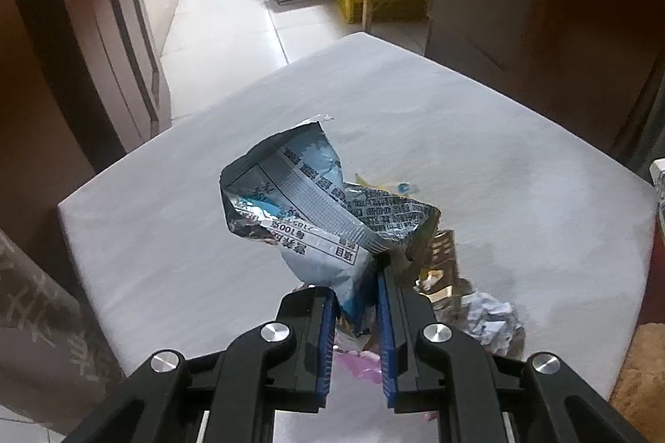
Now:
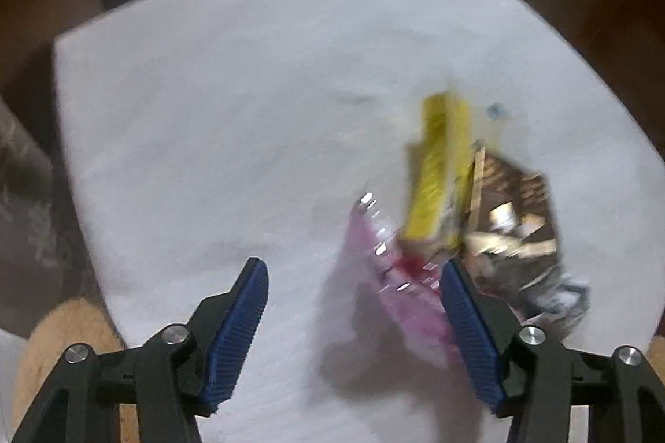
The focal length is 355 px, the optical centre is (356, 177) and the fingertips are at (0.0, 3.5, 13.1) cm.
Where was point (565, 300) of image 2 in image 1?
[490, 328]
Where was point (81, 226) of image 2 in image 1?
[111, 345]
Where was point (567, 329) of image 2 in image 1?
[498, 351]
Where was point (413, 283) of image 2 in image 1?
[358, 344]
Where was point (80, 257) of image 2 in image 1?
[115, 371]
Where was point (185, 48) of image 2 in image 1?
[162, 195]
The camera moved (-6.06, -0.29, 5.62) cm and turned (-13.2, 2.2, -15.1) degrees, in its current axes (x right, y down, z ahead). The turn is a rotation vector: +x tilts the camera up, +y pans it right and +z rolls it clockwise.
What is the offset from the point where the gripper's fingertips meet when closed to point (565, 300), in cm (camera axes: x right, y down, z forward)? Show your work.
Same point in image 1: (490, 328)
Lens distortion: too large to triangulate
Estimated depth ≈ 16.5 cm
Right of the camera ≈ 11.6 cm
Down from the camera ≈ 6.8 cm
Offset = (right, down, depth) − fingertips = (11.6, 6.8, 16.5) − (0.0, 3.5, 13.1) = (11.6, 3.3, 3.4) cm
Is that point where the fingertips would close? no
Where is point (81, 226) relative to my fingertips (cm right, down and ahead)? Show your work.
Same point in image 1: (111, 345)
Lens distortion: too large to triangulate
Estimated depth ≈ 17.2 cm
Right of the camera ≈ -17.3 cm
Down from the camera ≈ 3.1 cm
Offset = (right, down, depth) − fingertips = (-17.3, 3.1, 17.2) − (0.0, 3.5, 13.1) = (-17.3, -0.4, 4.1) cm
Is that point where the fingertips would close? no
